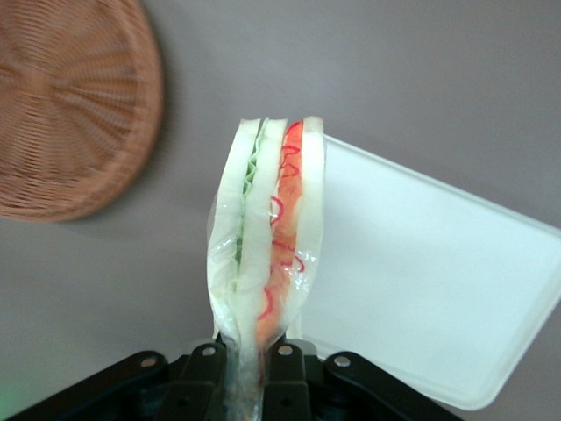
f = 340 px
- does the camera sit more than 0.3 metres from the sandwich near (266, 254)
- No
- What's the distance to the spot at (324, 331) from the camera position (metres)? Tell me briefly.
- The camera is separated from the spot at (324, 331) by 0.447 metres.
- How far does the camera sit from the spot at (379, 17) (metres)? Tell me briefly.
- In this image, the depth of the spot at (379, 17) is roughly 0.359 metres.
- Need depth of the spot at (542, 239) from the camera. (Unit: metres) Tell me briefly.
- From the lens, the spot at (542, 239) is about 0.409 metres away.
- Camera distance of the spot at (368, 201) (metres)? Tell me briefly.
- The spot at (368, 201) lies at roughly 0.404 metres from the camera.
- How long would a straight line from the sandwich near (266, 254) to the spot at (368, 201) be (metres)? Tell me briefly.
- Between the sandwich near (266, 254) and the spot at (368, 201), the distance is 0.289 metres.
